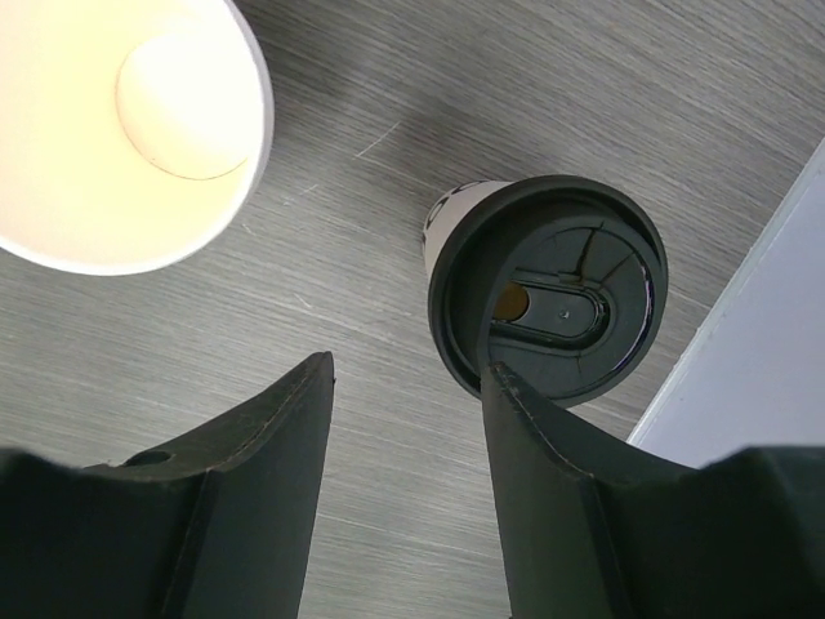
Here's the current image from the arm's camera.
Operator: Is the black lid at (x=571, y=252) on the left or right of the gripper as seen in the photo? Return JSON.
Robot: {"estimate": "right"}
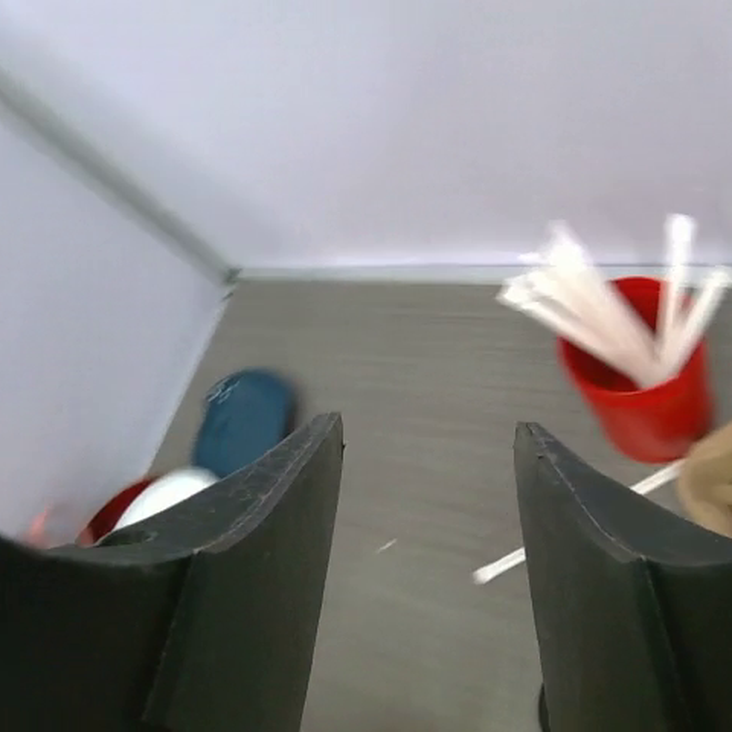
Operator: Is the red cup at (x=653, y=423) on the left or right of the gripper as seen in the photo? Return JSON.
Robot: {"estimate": "right"}
